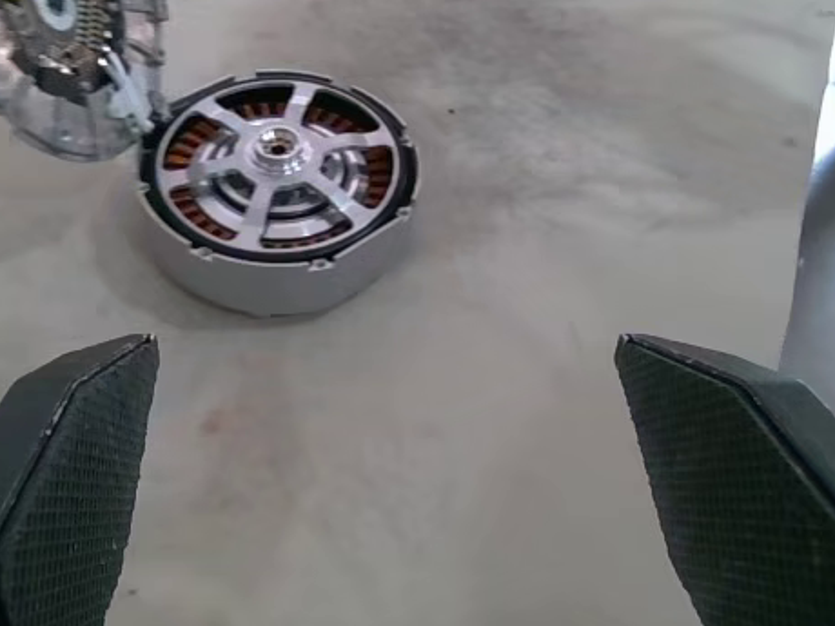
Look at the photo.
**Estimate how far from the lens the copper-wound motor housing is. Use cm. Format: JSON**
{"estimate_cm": 21.3}

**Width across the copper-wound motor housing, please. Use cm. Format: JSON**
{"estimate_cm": 8.8}

